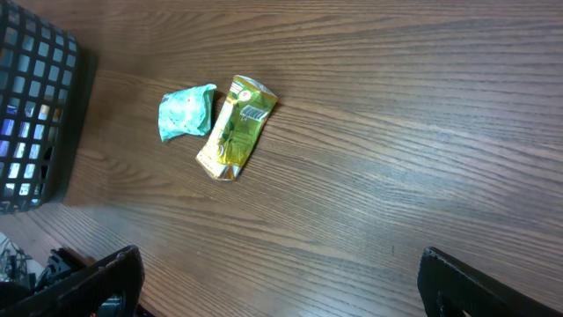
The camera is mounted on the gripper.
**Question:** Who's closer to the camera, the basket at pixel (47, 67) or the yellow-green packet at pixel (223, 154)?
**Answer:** yellow-green packet

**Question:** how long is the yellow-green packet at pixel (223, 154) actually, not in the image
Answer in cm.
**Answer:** 13.2

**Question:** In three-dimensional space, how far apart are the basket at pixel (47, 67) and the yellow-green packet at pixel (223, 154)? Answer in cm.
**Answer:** 41.8

